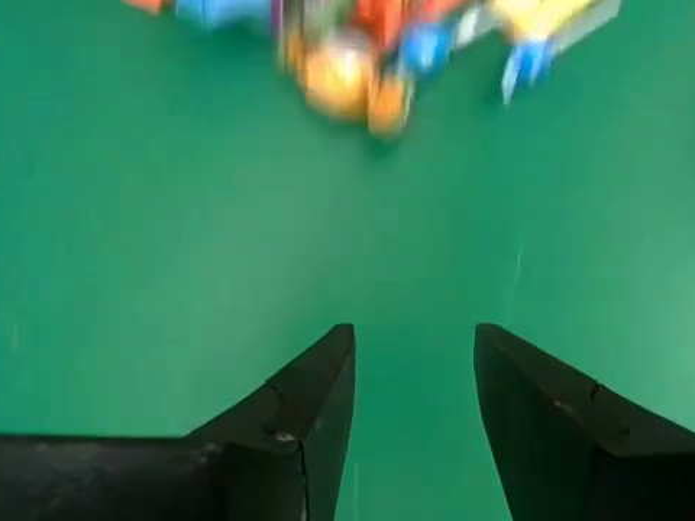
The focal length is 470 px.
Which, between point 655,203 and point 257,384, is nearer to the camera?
point 257,384

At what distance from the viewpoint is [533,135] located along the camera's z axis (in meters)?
0.232

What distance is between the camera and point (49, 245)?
7.85 inches

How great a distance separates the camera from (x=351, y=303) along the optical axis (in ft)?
0.683

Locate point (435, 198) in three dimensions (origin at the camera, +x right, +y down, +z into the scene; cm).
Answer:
(4.1, -2.9, 22.1)

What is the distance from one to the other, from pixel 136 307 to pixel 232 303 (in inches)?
1.56

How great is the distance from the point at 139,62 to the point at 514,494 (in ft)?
0.748

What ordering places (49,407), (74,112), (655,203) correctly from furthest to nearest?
(655,203), (74,112), (49,407)

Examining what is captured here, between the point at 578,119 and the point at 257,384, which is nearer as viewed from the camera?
the point at 257,384

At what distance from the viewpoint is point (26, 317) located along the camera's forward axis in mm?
194

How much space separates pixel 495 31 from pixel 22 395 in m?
0.275

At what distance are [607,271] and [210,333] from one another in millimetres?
187

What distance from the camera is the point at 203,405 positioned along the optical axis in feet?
0.638

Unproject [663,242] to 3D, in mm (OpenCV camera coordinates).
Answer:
(158, -9, 229)

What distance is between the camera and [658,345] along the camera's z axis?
0.220 metres

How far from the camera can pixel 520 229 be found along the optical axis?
0.730 ft

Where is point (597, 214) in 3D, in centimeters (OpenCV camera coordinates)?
(12.3, -2.2, 22.8)

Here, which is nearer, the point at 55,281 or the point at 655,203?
the point at 55,281

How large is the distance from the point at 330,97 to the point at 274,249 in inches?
2.80

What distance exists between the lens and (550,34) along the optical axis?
0.764 feet

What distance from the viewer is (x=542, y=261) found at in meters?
0.221

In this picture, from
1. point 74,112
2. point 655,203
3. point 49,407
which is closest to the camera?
point 49,407

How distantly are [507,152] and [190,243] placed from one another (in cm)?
15.6
